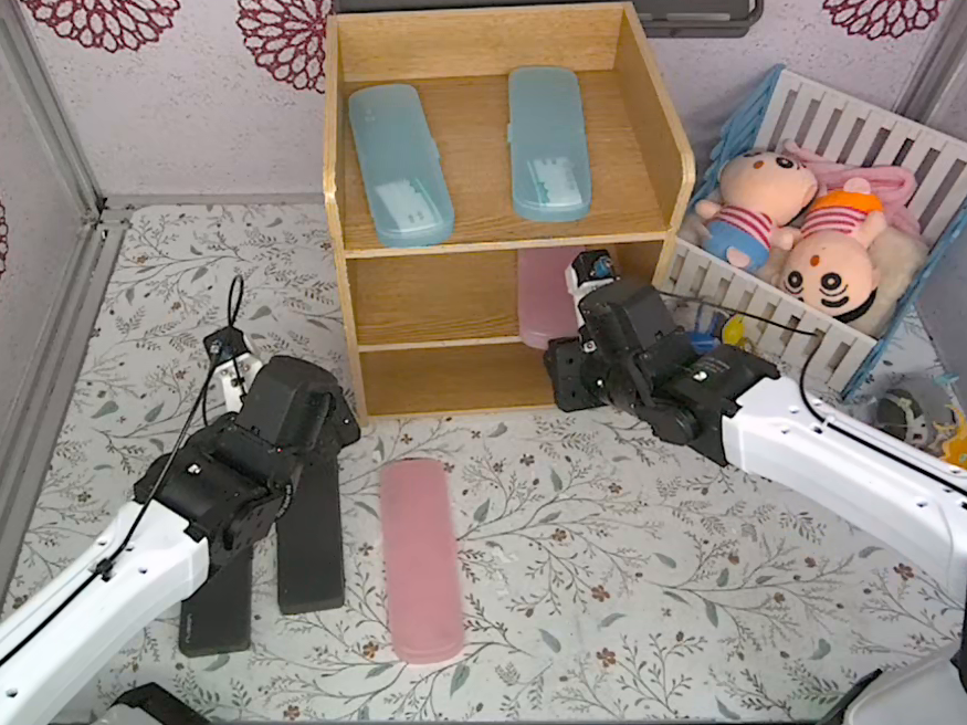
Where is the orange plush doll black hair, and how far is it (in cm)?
(842, 260), 98.5 cm
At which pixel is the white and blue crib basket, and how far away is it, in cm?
(821, 219), 103.6 cm
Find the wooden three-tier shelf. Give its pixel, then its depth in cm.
(460, 146), 84.0 cm
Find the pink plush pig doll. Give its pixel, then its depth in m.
(761, 192), 1.050 m
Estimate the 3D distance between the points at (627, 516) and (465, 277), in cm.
32.5
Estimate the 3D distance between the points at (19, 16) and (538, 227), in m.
0.728
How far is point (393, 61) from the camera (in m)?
0.889
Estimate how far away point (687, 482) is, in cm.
95.0
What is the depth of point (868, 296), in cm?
96.4
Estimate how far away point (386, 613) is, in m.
0.861
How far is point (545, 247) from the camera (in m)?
0.765
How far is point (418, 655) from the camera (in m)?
0.829
